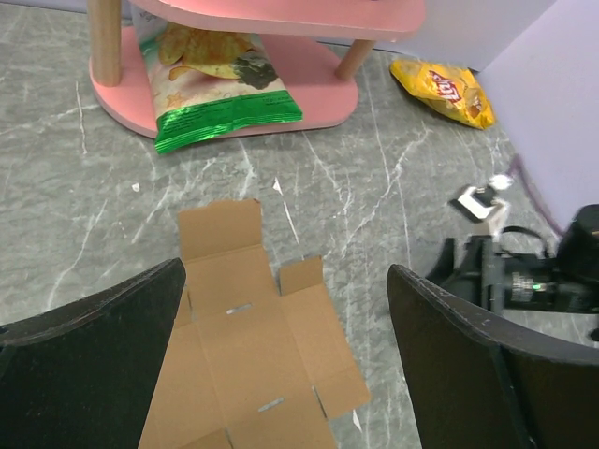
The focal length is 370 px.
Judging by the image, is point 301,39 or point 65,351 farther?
point 301,39

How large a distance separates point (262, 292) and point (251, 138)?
219 millimetres

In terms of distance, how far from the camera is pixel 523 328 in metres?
0.08

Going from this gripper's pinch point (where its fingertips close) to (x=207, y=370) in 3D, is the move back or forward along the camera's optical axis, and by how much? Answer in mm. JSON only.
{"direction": "forward", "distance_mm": 220}

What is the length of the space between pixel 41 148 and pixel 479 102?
0.78m

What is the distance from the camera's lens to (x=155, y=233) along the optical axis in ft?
1.33

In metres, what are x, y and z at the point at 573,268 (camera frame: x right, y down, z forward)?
(0.263, 0.040, 0.347)

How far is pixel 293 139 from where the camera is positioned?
0.55m

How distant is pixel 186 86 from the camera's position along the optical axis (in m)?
0.40

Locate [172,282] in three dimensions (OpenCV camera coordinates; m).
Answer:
(-0.047, 0.021, 0.138)

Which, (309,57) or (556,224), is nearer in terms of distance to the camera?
(309,57)

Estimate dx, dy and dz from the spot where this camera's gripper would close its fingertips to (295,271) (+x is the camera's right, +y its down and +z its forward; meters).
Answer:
(0.002, 0.035, 0.283)

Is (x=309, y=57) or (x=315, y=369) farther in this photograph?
(x=309, y=57)

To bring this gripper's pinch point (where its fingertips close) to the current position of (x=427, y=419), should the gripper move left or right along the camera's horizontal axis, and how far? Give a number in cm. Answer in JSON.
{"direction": "right", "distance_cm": 4.3}

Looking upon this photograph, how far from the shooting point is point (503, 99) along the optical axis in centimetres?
85.4

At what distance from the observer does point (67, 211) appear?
1.239ft

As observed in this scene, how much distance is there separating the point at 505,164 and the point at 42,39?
2.685ft

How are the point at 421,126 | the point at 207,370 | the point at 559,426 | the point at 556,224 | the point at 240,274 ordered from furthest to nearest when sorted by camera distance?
1. the point at 556,224
2. the point at 421,126
3. the point at 240,274
4. the point at 207,370
5. the point at 559,426

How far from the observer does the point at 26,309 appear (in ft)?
1.08

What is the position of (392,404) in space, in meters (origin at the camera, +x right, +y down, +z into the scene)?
(0.113, 0.212, 0.435)

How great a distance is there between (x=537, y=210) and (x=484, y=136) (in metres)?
0.19

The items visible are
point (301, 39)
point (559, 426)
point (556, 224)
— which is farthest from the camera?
point (556, 224)

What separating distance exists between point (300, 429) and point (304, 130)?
1.324 ft

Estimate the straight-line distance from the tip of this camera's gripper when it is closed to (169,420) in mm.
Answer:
274

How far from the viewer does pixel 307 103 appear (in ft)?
1.80

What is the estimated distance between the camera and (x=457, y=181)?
0.67 metres

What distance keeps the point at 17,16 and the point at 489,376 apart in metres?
0.61
